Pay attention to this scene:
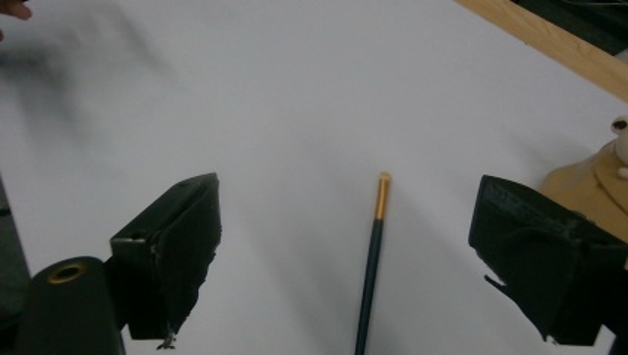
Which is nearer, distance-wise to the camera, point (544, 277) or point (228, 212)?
point (544, 277)

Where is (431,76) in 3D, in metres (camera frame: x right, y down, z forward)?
(0.122, -0.104, 0.331)

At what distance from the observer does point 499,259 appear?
0.276 feet

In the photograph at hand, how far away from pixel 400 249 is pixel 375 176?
0.208 ft

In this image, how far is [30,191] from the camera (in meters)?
0.26

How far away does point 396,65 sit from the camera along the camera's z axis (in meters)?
0.34

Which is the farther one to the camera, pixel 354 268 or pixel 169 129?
pixel 169 129

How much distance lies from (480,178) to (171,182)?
25.7 cm

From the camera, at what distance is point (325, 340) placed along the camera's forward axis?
20.4 centimetres

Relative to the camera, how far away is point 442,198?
25.8 cm

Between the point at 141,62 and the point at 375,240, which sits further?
the point at 141,62

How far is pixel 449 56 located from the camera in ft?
1.14

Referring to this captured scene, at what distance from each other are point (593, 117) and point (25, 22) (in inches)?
23.90

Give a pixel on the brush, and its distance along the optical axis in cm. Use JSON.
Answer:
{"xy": [373, 256], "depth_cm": 23.0}

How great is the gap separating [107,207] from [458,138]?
30.0 centimetres

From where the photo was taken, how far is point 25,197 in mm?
252

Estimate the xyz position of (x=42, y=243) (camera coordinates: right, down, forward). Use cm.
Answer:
(-19.8, 4.8, 23.3)

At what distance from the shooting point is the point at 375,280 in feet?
0.73
